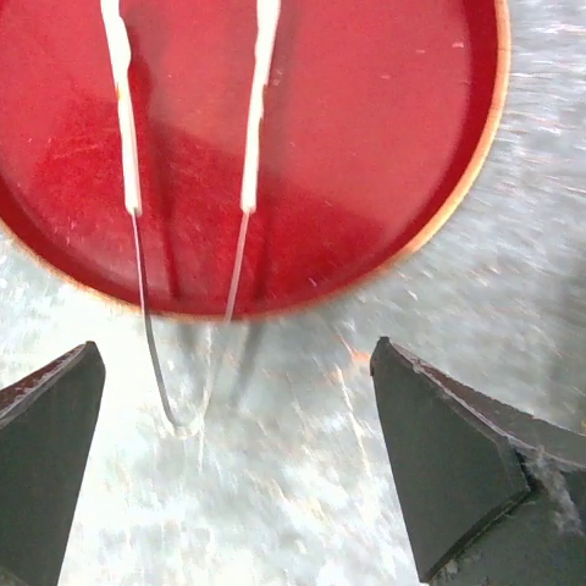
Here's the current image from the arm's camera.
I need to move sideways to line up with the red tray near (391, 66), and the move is 8.6 cm to the right.
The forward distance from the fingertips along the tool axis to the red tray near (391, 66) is 20.7 cm.
